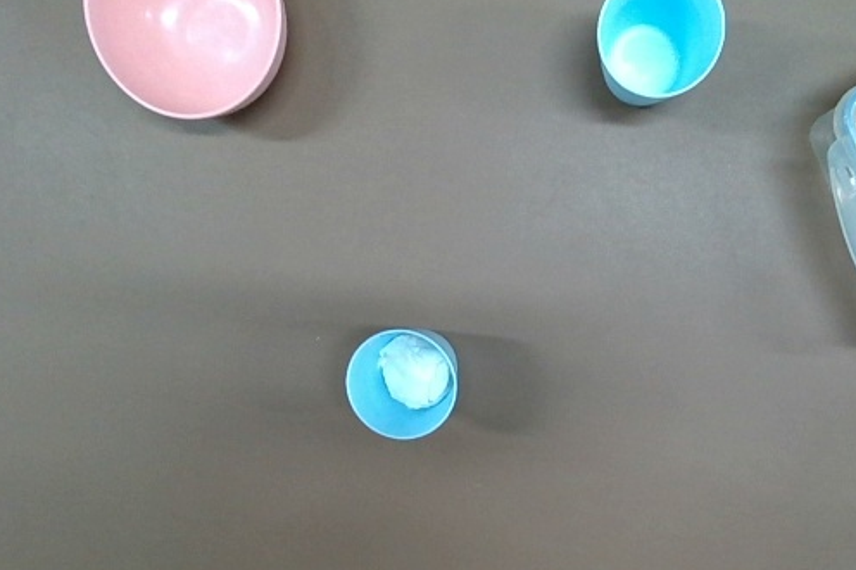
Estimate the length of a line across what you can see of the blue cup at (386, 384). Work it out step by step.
True size ≈ 7.9 cm
Opposite edges: (347, 384), (456, 384)
Size in pixels = 456 - 347 = 109 px
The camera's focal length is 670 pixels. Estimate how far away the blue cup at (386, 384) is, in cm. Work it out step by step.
Depth = focal length * true size / size in pixels = 670 * 7.9 / 109 = 48.6 cm
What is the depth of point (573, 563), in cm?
56.2
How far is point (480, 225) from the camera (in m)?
0.509
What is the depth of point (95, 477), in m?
0.571
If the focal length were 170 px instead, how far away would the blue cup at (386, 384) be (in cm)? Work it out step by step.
Depth = focal length * true size / size in pixels = 170 * 7.9 / 109 = 12.3 cm
